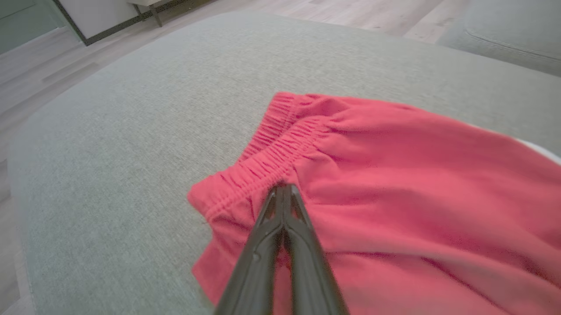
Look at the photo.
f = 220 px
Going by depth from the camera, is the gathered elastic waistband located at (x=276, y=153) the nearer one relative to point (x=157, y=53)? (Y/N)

Y.

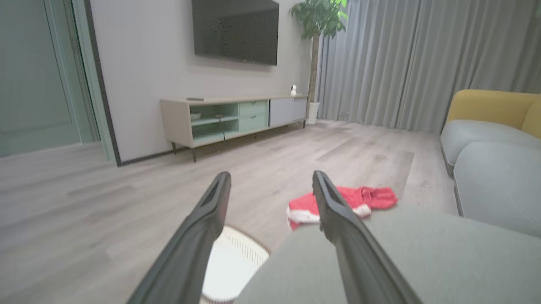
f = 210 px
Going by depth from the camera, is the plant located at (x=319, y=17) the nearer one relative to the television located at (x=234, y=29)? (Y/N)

N.

